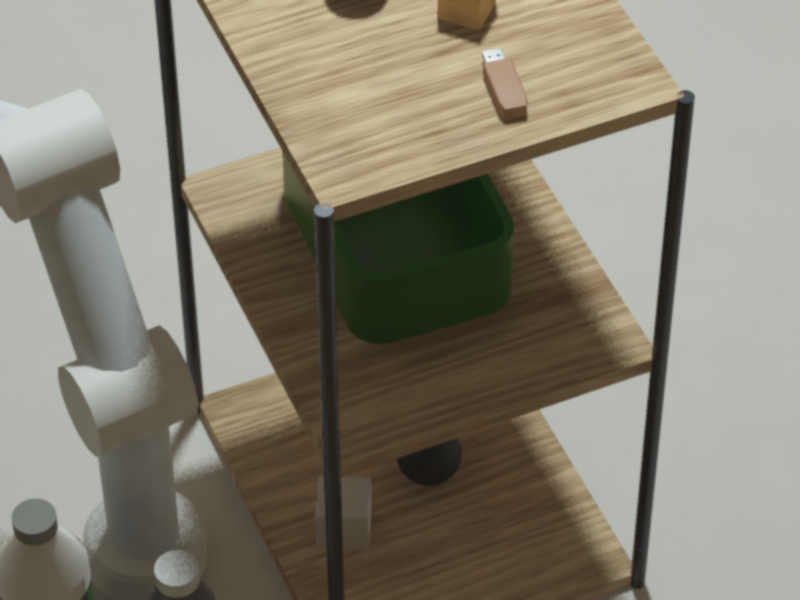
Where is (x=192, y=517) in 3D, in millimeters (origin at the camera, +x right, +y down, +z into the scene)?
(-152, 159, 2108)

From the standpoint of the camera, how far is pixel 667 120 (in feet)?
7.973

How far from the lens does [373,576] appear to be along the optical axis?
6.889 ft

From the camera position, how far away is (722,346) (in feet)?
7.423

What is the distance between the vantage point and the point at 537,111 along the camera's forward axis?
68.23 inches

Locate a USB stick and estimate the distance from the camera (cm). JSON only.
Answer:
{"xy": [504, 84], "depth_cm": 173.4}

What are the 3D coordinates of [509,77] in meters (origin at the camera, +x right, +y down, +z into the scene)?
(0.066, -0.134, 1.738)

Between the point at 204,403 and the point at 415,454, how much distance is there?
186mm

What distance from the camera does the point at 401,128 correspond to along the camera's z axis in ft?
5.655

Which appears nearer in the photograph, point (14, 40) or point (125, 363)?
point (125, 363)

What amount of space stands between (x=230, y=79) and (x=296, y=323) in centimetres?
56.6

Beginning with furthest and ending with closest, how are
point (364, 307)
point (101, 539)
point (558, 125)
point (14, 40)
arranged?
point (14, 40) → point (101, 539) → point (364, 307) → point (558, 125)

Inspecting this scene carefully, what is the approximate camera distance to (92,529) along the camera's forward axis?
2101 mm

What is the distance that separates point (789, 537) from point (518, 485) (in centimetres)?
20.4

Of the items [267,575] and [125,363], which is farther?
[267,575]

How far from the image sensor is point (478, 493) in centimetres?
215.0

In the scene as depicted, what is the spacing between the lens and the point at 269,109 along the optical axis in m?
1.735

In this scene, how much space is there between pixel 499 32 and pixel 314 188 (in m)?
0.174
